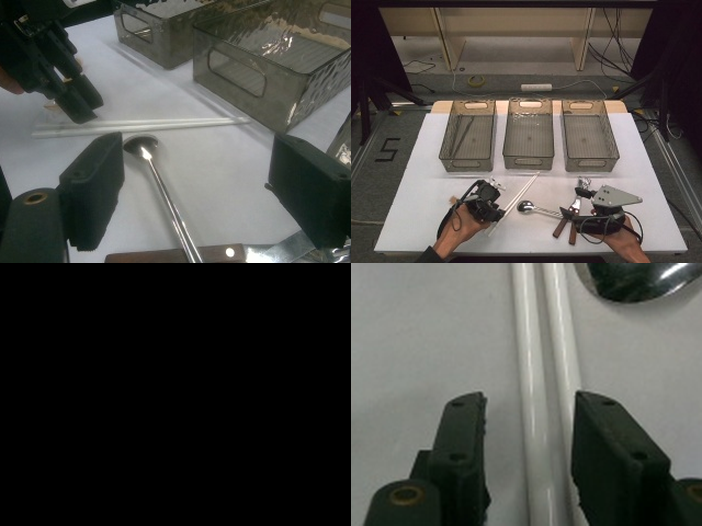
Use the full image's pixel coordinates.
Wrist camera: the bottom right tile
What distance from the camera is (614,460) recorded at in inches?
2.94

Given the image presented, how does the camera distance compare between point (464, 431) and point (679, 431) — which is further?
point (679, 431)

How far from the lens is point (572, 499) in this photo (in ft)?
0.40

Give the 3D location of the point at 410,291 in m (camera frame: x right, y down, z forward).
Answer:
(-0.034, -0.031, 0.123)

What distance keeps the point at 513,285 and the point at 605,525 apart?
0.254ft

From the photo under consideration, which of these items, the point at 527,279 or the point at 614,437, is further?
the point at 527,279

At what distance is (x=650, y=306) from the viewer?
0.439 feet

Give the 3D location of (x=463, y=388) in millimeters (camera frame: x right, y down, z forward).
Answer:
(-19, -2, 122)

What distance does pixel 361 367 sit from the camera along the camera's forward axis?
0.387ft

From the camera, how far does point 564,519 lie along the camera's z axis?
122 mm

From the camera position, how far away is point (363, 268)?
0.12 meters

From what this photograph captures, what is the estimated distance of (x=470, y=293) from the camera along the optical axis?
12.6cm

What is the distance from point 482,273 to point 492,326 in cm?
1.7

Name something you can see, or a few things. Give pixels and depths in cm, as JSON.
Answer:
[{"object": "chopsticks", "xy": [531, 369], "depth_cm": 12.5}]

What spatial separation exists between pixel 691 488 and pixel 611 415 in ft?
0.07

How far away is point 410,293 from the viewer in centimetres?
12.3
